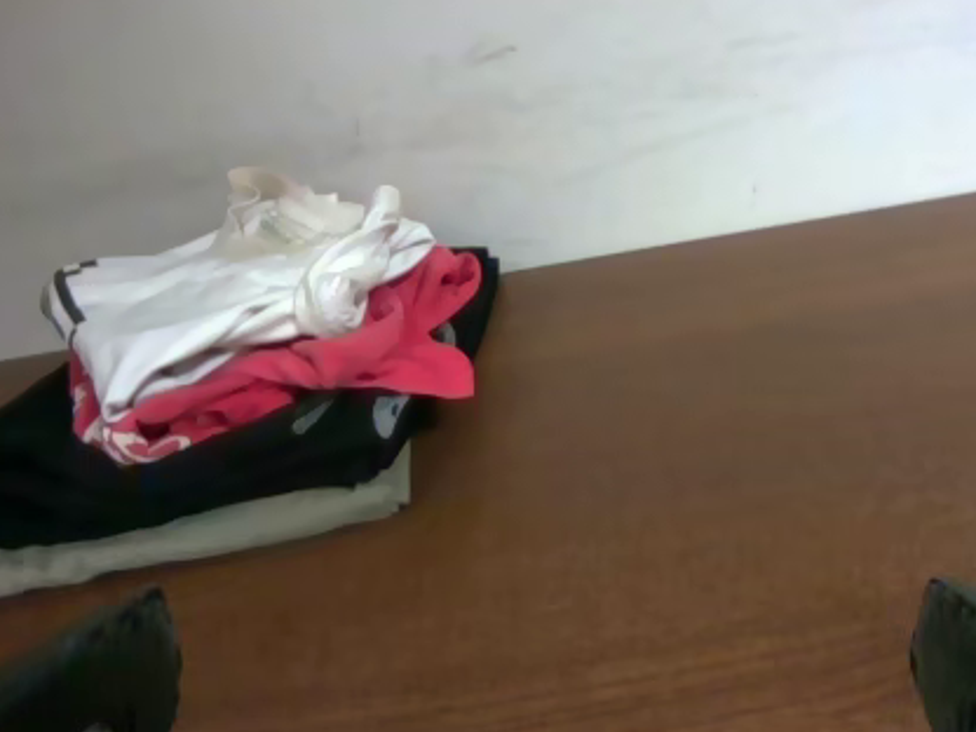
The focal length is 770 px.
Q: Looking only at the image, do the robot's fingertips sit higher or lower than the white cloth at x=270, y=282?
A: lower
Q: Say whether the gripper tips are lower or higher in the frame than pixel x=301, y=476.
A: lower
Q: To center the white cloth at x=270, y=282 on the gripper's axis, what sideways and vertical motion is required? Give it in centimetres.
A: 14.4 to the left; 6.7 down
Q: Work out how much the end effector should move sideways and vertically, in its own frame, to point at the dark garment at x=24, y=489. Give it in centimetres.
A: 26.9 to the left; 15.9 down
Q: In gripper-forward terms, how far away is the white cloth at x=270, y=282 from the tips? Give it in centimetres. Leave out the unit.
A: 29.5
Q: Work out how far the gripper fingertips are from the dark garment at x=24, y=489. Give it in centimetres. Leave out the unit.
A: 39.7
